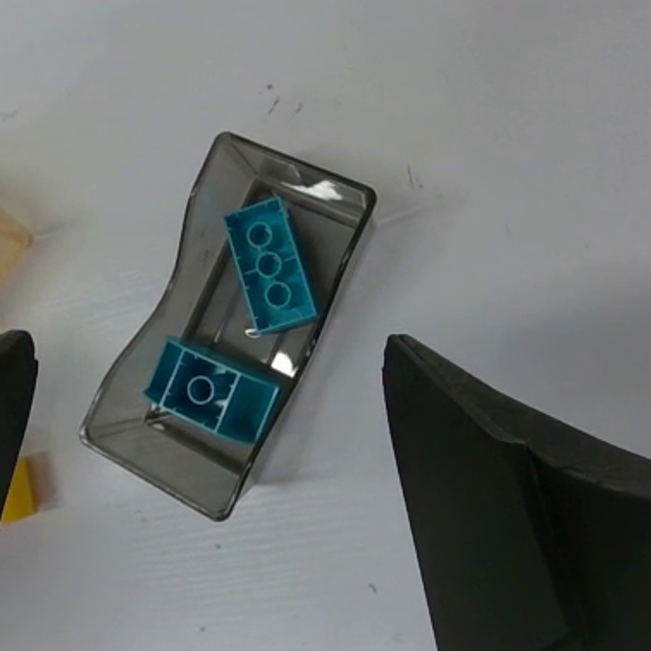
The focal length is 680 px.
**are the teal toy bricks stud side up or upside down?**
Both are upside down, with their hollow undersides facing the camera.

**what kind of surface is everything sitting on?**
a white, slightly scuffed flat surface

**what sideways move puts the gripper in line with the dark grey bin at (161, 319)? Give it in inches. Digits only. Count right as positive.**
-1.2

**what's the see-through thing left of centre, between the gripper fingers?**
It's a smoky grey plastic bin with an open top.

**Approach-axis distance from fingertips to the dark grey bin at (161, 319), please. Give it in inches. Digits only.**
4.5

